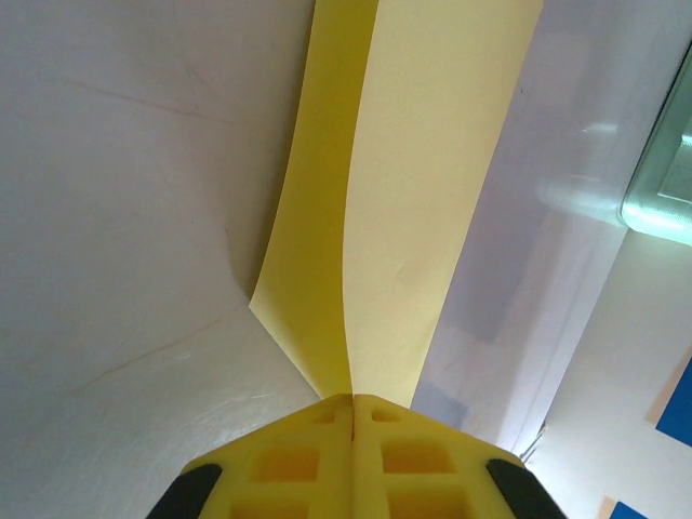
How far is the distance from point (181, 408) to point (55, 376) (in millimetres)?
29

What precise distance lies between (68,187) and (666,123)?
51.4 centimetres

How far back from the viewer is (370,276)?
0.410ft

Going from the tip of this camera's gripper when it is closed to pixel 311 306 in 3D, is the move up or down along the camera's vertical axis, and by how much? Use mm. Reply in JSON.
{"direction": "up", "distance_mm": 23}

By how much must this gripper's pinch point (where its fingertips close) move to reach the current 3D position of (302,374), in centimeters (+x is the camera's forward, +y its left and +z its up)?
(2.5, 1.4, 0.2)

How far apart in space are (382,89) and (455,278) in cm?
10.1

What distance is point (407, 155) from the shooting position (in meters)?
0.118

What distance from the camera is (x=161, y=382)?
0.282ft

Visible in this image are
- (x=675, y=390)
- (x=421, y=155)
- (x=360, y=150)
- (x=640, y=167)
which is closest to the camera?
(x=360, y=150)

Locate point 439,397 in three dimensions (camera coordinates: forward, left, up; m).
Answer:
(0.223, -0.049, -0.073)

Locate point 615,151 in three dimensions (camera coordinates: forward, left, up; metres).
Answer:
(0.334, -0.214, 0.085)

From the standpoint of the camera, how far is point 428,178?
5.19 inches

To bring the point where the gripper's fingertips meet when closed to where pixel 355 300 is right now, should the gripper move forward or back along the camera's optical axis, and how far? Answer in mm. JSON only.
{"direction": "forward", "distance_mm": 30}

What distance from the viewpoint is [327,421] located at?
79mm

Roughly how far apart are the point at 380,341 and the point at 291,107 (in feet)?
0.281

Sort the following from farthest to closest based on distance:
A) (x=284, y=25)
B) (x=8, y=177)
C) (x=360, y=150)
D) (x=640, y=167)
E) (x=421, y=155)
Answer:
1. (x=640, y=167)
2. (x=421, y=155)
3. (x=360, y=150)
4. (x=284, y=25)
5. (x=8, y=177)

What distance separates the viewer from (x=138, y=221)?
7.1cm

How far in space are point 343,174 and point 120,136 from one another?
0.050 metres

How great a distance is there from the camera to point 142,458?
3.51 inches

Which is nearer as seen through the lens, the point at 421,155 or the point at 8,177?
the point at 8,177

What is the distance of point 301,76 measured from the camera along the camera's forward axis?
0.085 meters

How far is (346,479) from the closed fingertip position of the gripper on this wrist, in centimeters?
3.5

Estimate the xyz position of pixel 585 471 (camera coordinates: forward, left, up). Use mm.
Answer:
(649, -369, -329)

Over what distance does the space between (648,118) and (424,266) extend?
37.0 centimetres

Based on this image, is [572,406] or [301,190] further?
[572,406]

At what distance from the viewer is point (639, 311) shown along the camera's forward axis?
1.968 ft

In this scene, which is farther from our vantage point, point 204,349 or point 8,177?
point 204,349
